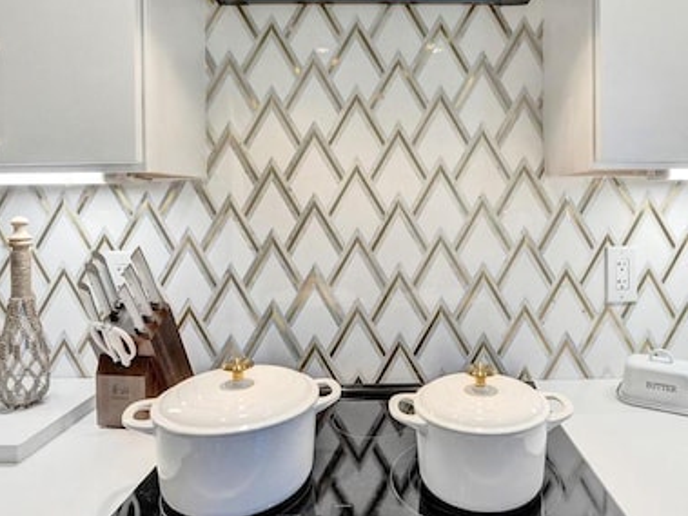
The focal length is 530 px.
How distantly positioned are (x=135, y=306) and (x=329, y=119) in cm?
58

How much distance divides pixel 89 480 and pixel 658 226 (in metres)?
1.27

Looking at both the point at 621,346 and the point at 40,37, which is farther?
the point at 621,346

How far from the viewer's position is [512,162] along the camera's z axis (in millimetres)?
1207

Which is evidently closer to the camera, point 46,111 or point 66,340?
point 46,111

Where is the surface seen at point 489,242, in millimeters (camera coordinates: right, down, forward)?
(352, -40, 1241)

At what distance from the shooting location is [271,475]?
82 cm

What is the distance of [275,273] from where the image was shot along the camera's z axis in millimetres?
1302

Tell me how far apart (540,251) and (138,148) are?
89cm

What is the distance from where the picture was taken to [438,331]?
1.28 meters

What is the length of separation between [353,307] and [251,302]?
0.24 metres

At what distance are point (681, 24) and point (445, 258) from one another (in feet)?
2.25

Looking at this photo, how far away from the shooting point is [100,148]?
3.08 feet

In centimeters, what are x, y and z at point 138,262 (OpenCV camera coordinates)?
(-44, 0, 122)

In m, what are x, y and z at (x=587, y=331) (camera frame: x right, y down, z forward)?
(0.59, 0.18, 1.25)

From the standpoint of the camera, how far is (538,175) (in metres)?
1.20

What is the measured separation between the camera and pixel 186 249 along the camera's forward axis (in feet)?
4.29

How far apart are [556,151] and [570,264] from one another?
295 mm

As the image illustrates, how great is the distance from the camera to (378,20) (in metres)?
1.19

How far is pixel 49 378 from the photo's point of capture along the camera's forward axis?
1290 mm
